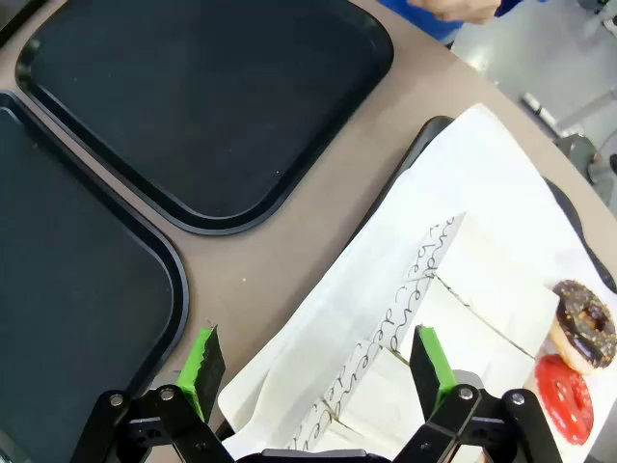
### Tell me the distance between the camera and the dark donut at column 584, row 323. (in millimetres)
roughly 213 mm

### depth from camera for the red donut at column 564, row 398
(in millimetres)
roughly 192 mm

### Hey, which is nearer the camera, pixel column 31, row 262 or pixel column 553, row 231?
pixel column 31, row 262

### Depth of pixel column 233, row 81 from the viewer (millimetres)?
roughly 267 mm

### I need to know: is pixel column 240, row 395 over 94 mm from the camera?
yes

